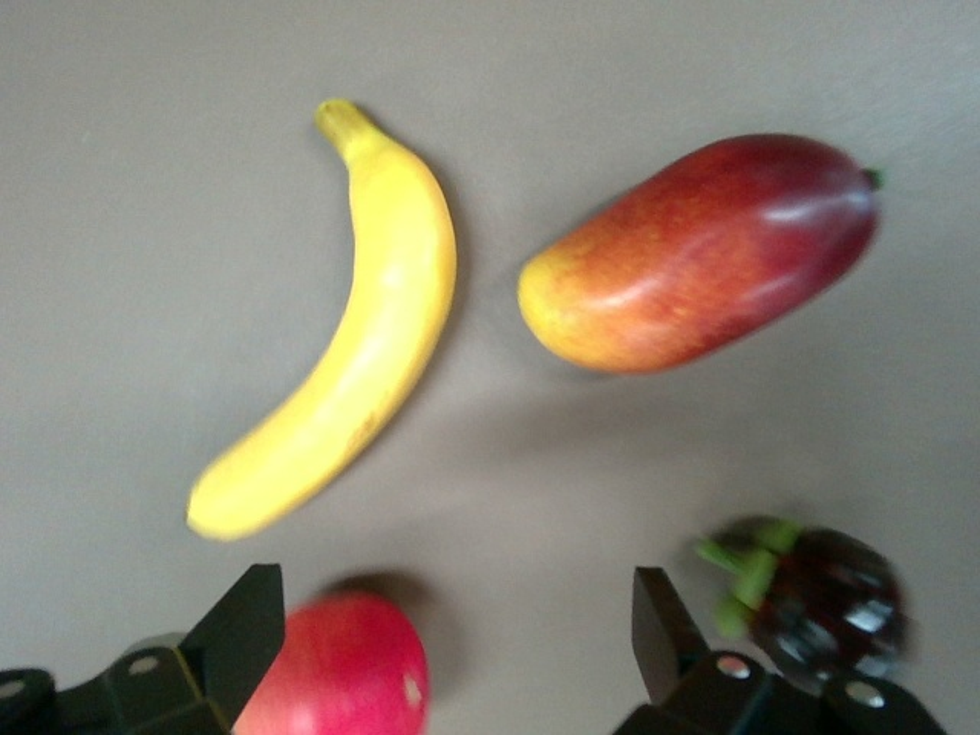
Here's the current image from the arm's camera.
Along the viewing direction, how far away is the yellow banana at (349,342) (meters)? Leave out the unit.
0.220
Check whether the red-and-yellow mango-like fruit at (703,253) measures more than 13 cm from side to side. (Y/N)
N
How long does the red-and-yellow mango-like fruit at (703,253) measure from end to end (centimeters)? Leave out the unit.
11.7
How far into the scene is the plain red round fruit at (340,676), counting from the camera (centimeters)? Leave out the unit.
22.2
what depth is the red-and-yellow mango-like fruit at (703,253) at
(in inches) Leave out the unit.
7.1
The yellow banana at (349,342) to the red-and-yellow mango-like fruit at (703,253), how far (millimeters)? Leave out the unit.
127
